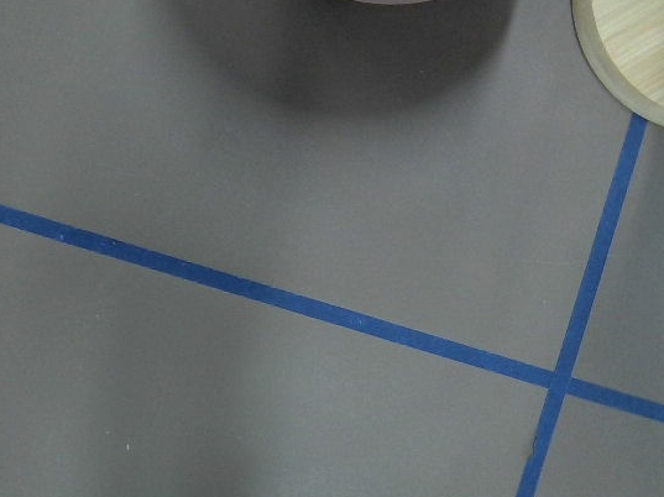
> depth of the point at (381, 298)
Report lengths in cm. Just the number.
31.9
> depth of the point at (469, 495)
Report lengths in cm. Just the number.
32.4
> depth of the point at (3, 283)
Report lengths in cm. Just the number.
30.2
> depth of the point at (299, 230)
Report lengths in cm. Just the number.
31.5
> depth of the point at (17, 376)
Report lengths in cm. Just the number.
30.3
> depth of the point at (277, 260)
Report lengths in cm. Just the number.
31.4
